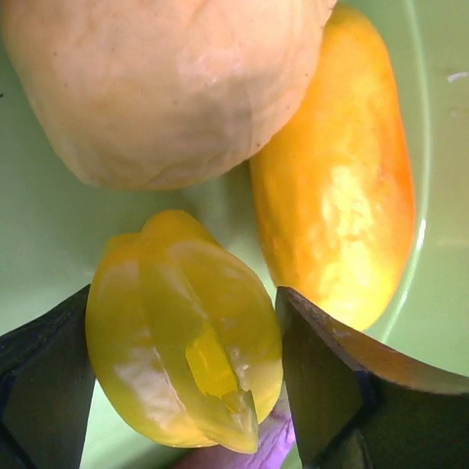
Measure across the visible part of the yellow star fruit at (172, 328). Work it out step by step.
Real size ≈ 5.7 cm
Opposite edges: (86, 320), (280, 338)
Size in the image = sqrt((280 - 86)^2 + (338 - 320)^2) = 195 px
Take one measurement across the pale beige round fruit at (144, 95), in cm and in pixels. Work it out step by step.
Real size ≈ 6.2 cm
Opposite edges: (26, 95), (303, 95)
Size in the image = 303 - 26 = 277 px
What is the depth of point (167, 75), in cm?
7.9
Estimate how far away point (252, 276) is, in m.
0.126
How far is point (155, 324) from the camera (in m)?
0.112
